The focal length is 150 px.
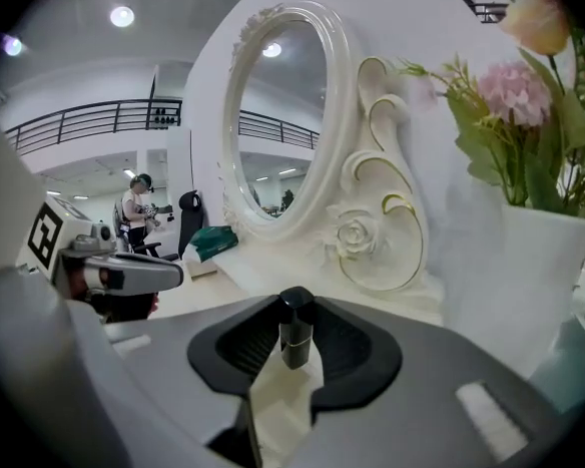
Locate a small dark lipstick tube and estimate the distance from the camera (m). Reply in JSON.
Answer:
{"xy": [297, 339], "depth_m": 0.104}

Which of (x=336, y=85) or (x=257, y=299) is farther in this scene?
(x=336, y=85)

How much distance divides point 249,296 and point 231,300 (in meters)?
0.168

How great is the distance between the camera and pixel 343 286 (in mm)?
235

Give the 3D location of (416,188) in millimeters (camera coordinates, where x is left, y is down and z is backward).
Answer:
(-136, -48, -132)

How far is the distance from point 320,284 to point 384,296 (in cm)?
11.0

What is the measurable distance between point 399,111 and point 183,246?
1.533 m

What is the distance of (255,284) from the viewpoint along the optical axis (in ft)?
0.926

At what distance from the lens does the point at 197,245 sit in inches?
15.79

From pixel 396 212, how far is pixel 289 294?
0.145m

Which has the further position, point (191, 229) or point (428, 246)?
point (191, 229)

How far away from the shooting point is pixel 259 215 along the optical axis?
425mm

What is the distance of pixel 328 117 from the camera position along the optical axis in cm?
16.9

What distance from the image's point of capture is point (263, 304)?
9.3 centimetres

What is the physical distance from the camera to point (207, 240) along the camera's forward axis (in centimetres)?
42.5

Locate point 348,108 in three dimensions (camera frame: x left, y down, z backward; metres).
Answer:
(-0.069, -0.156, -0.146)

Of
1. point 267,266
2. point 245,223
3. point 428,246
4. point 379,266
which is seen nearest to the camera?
point 428,246

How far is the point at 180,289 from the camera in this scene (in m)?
0.413
